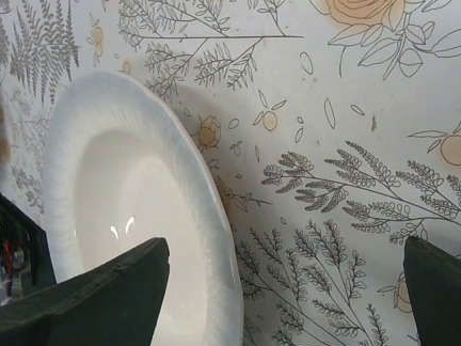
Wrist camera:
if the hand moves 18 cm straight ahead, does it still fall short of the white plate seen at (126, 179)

no

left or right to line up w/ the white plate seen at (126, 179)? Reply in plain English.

Left, I think.

